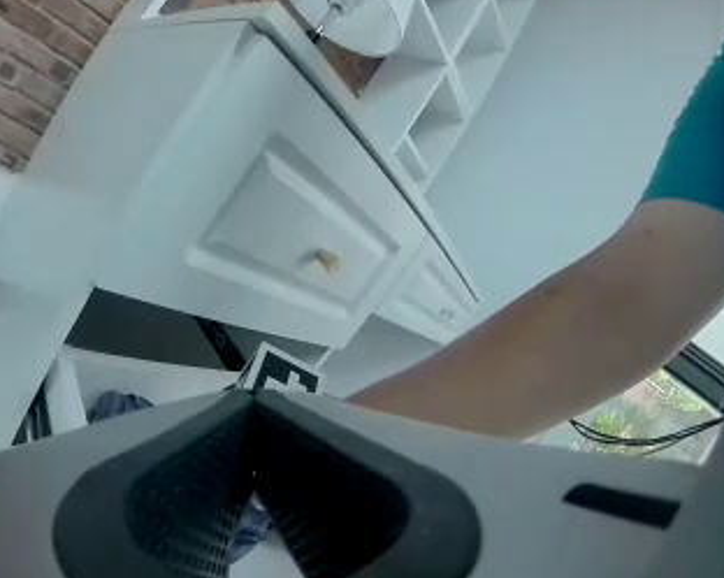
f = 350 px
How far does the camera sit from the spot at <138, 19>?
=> 0.336 meters
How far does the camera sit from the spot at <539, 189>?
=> 1.354 meters
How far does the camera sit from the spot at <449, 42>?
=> 0.916 meters
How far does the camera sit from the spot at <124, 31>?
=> 0.357 meters
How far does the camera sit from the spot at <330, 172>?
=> 0.304 meters
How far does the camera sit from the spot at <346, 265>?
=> 0.417 meters
